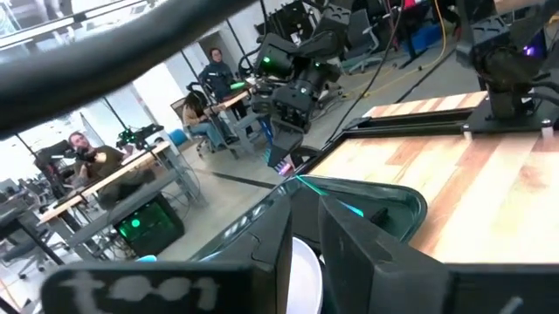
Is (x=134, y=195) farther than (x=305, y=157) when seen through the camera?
Yes

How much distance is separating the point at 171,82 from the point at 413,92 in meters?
3.699

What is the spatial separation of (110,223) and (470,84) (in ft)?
11.945

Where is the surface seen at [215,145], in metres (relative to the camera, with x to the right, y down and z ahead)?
(-1.095, -0.239, 4.702)

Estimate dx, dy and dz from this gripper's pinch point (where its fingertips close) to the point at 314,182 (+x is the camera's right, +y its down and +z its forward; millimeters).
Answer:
(58, 29, 484)

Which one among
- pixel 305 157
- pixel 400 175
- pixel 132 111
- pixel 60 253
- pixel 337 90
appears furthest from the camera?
pixel 337 90

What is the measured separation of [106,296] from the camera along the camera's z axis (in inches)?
1.40

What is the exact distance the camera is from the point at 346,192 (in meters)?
0.521

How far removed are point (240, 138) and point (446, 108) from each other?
3.682 meters

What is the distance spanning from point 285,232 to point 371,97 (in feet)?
12.633

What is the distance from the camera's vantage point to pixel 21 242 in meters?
2.849

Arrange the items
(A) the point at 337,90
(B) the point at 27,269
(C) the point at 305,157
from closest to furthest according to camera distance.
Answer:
(C) the point at 305,157 → (B) the point at 27,269 → (A) the point at 337,90

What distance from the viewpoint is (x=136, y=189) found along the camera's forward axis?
9.925 feet

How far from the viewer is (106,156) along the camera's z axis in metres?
2.845

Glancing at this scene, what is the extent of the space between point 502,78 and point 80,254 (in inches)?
131.75

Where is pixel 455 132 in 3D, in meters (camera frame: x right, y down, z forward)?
(0.328, -0.052, 0.528)

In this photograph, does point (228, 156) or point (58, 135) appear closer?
point (58, 135)

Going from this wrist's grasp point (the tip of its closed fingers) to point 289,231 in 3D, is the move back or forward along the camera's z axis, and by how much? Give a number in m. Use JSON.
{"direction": "back", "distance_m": 0.030}

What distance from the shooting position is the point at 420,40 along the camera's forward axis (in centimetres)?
429.3

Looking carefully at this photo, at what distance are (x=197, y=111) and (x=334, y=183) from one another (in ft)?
14.259

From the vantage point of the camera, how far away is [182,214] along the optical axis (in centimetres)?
345.4

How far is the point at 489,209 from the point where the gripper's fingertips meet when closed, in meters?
0.351

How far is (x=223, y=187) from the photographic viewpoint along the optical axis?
11.853 feet

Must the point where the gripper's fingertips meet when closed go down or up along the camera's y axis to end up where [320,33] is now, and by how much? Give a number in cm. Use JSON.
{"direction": "up", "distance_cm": 22.1}

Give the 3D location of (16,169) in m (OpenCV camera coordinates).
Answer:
(-2.886, 0.110, 3.044)

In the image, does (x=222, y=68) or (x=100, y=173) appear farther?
(x=222, y=68)

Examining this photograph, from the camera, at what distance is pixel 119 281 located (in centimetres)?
3.5
